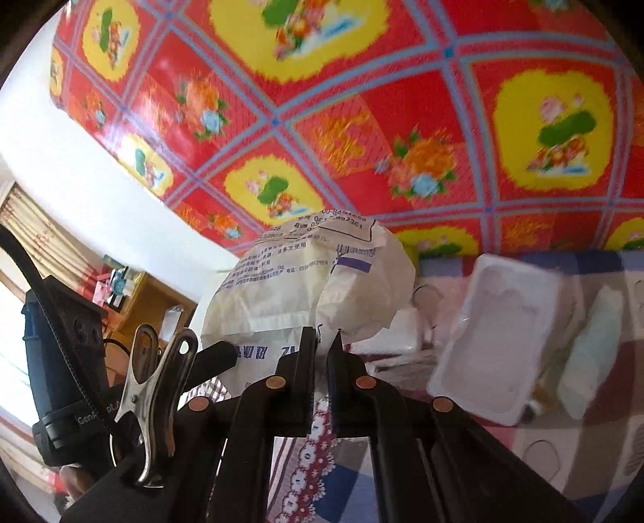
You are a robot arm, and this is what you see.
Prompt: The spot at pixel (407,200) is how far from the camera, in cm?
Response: 22.7

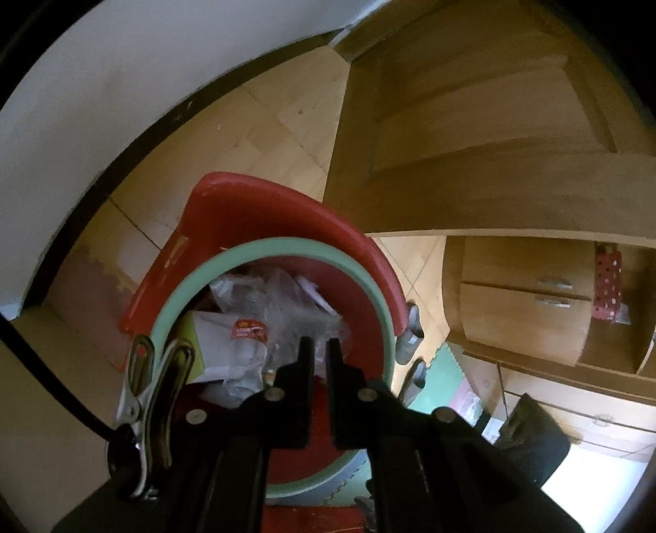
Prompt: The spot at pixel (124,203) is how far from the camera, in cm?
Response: 46.8

